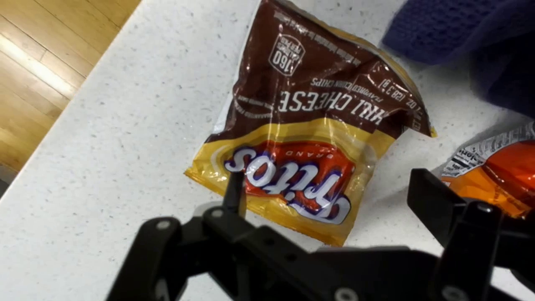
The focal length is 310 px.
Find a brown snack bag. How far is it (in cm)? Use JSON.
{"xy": [324, 101], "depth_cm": 17.1}
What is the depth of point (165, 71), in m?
0.173
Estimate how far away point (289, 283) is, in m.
0.077
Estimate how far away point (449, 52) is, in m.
0.151
